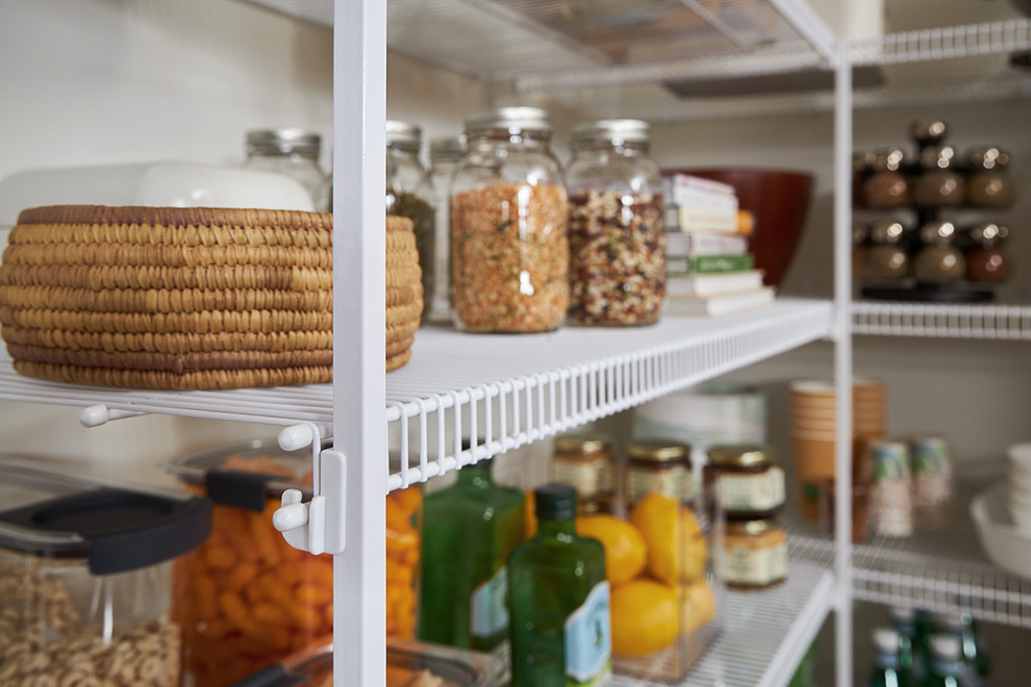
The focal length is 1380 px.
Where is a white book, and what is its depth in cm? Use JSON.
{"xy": [719, 303], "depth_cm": 131.7}
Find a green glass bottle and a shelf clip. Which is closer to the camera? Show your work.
Green glass bottle: at (469, 560), depth ≈ 119.8 cm
Shelf clip: at (318, 511), depth ≈ 74.9 cm
Comparison: 74.9 < 119.8
Closer: shelf clip
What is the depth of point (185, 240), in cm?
82.0
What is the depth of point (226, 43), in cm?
116.3
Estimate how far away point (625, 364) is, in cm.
96.7
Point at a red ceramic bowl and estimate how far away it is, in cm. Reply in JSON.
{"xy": [769, 211], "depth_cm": 162.8}
